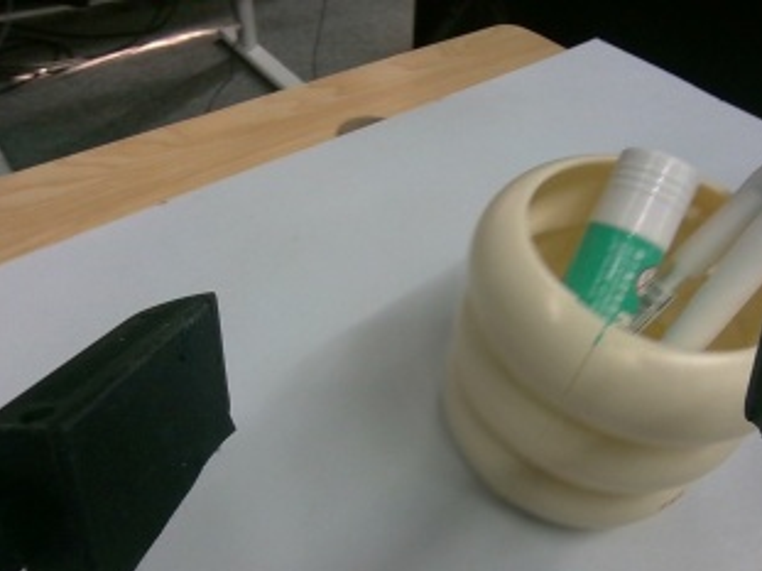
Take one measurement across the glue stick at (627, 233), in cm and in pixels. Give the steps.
Physical size ≈ 2.3 cm
Edges: (590, 216), (661, 250)
Size in pixels = √((661 − 590)² + (250 − 216)²) = 79 px
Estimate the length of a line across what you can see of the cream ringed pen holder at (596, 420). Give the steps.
Physical size ≈ 8.1 cm
Edges: (468, 277), (746, 433)
Size in pixels = √((746 − 468)² + (433 − 277)²) = 319 px
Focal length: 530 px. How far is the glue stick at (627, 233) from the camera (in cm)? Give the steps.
Distance = focal length × physical size / size in pixels = 530 × 2.3 / 79 = 15.4 cm
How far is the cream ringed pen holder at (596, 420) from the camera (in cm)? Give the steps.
Distance = focal length × physical size / size in pixels = 530 × 8.1 / 319 = 13.5 cm
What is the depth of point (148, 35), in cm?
163.9
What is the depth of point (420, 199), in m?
0.30
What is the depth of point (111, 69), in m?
1.50
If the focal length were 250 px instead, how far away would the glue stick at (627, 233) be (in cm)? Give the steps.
Distance = focal length × physical size / size in pixels = 250 × 2.3 / 79 = 7.3 cm
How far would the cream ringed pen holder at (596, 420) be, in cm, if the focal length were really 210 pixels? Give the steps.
Distance = focal length × physical size / size in pixels = 210 × 8.1 / 319 = 5.3 cm
